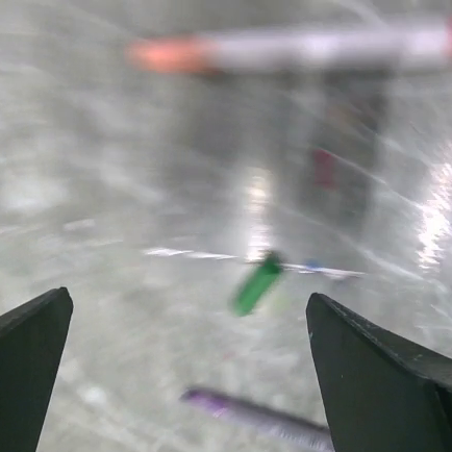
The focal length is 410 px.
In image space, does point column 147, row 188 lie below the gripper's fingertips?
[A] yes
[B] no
[B]

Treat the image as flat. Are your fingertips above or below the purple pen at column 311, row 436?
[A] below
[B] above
[B]

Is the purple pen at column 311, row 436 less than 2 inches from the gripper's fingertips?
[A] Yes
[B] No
[B]

